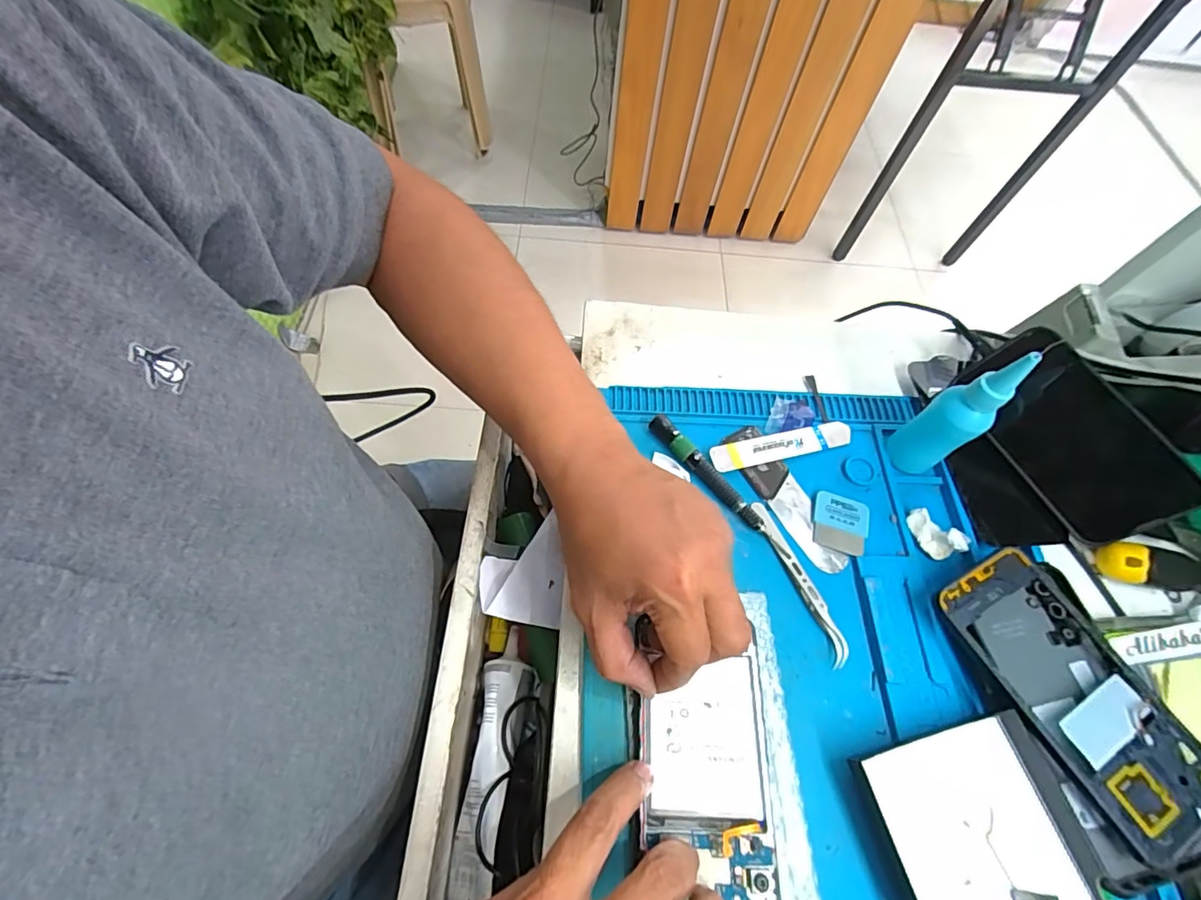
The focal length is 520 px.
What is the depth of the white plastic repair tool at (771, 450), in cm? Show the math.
Opposite edges: (711, 461), (850, 430)
Actual span across the view ≈ 10.8 cm
Span in pixels = √((850 - 711)² + (461 - 430)²) = 142 px
Depth = focal length · actual span / span in pixels = 520 · 10.8 / 142 = 39.5 cm
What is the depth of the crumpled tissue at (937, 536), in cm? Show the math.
Opposite edges: (908, 512), (968, 551)
Actual span across the view ≈ 5.0 cm
Span in pixels = √((968 - 908)² + (551 - 512)²) = 72 px
Depth = focal length · actual span / span in pixels = 520 · 5.0 / 72 = 36.1 cm
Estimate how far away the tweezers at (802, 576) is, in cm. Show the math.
Opposite edges: (757, 502), (845, 662)
Actual span across the view ≈ 12.2 cm
Span in pixels = √((845 - 757)² + (662 - 502)²) = 183 px
Depth = focal length · actual span / span in pixels = 520 · 12.2 / 183 = 34.7 cm
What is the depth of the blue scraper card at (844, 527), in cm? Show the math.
Opposite edges: (841, 496), (841, 553)
Actual span across the view ≈ 4.1 cm
Span in pixels = 553 - 496 = 57 px
Depth = focal length · actual span / span in pixels = 520 · 4.1 / 57 = 37.4 cm
